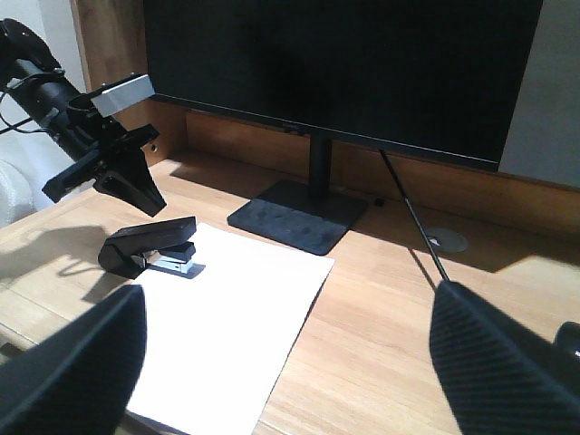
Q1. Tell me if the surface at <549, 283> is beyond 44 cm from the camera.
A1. Yes.

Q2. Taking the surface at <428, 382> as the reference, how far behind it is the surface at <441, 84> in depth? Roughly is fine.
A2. About 7 cm.

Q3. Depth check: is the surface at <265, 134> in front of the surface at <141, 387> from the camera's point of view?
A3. No.

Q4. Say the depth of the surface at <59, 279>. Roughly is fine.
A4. About 56 cm.

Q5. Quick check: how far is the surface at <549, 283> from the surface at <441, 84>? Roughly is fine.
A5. About 29 cm.

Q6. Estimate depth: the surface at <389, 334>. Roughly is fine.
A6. About 49 cm.

